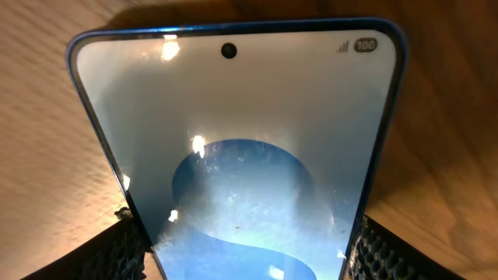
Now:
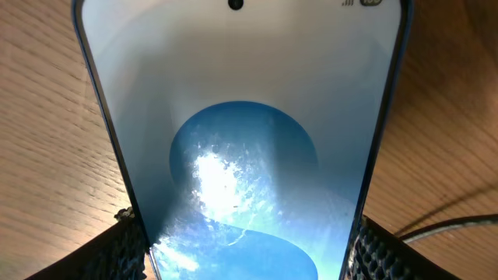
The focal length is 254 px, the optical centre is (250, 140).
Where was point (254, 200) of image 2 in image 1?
moved
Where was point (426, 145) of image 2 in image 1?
hidden
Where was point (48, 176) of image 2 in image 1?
out of view
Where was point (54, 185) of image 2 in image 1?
out of view
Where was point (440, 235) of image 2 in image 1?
out of view
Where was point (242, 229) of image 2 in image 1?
moved
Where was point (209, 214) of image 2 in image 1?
moved
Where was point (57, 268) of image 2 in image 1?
on the gripper
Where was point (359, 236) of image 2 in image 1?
on the gripper
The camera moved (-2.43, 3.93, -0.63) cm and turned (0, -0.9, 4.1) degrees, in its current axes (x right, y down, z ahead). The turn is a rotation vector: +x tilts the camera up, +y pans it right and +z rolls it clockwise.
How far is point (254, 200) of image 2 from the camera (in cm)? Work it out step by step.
Same point in image 1: it moved, so can't triangulate
Depth by eye ≈ 8.2 cm
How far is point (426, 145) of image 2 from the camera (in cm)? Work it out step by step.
Same point in image 1: hidden, so can't triangulate
Depth by eye ≈ 12.0 cm
